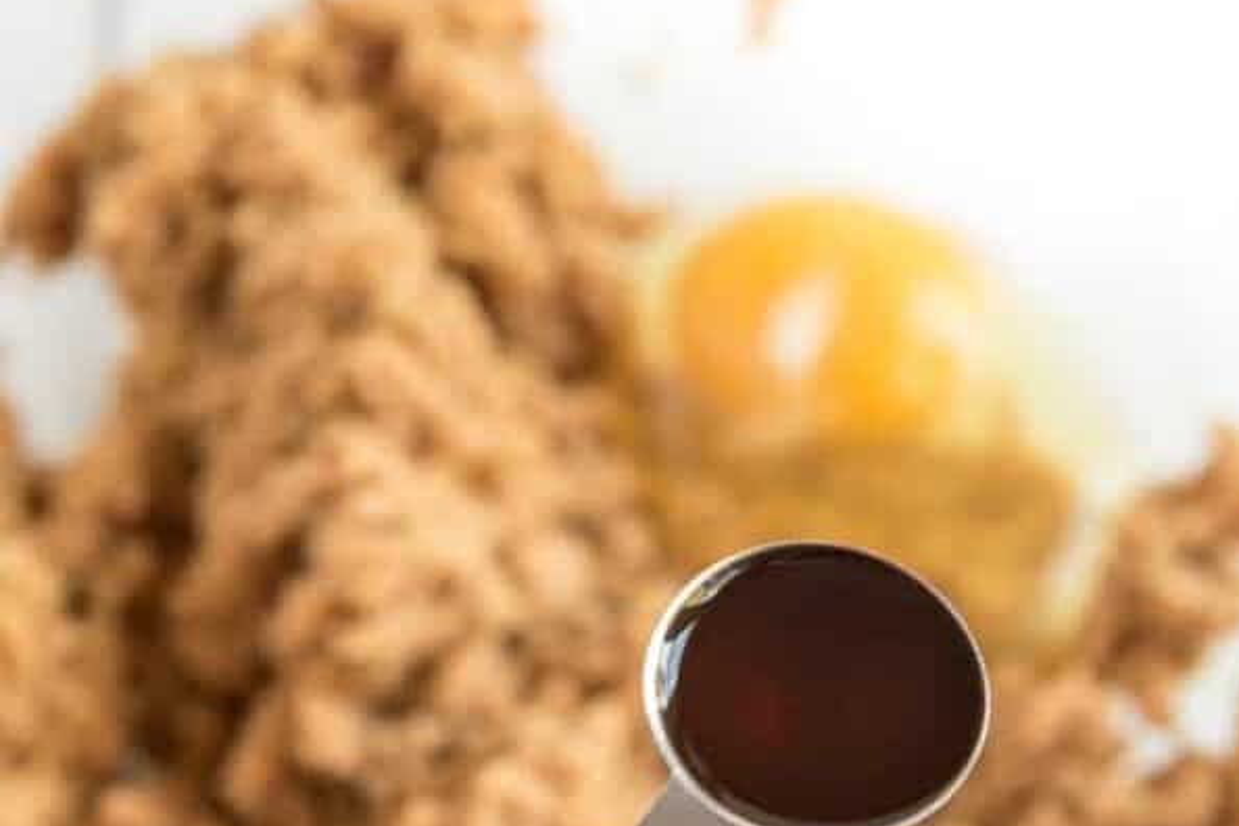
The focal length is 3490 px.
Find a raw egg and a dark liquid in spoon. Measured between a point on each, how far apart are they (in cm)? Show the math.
Raw egg: at (870, 405), depth: about 39.1 cm
Dark liquid in spoon: at (822, 693), depth: about 28.4 cm
Difference in the image plane: about 2.9 cm
Depth difference = 39.1 - 28.4 = 10.7 cm
Distance = sqrt(difference in the image plane^2 + depth difference^2) = sqrt(2.9^2 + 10.7^2) = 11.1 cm
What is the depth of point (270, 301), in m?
0.377
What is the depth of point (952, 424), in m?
0.394
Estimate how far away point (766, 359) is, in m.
0.392
